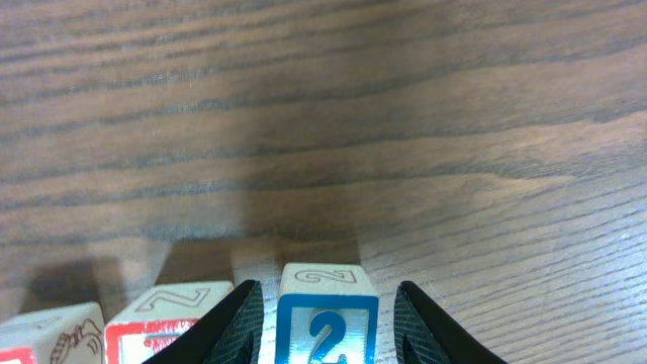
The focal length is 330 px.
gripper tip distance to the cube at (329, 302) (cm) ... 0.2
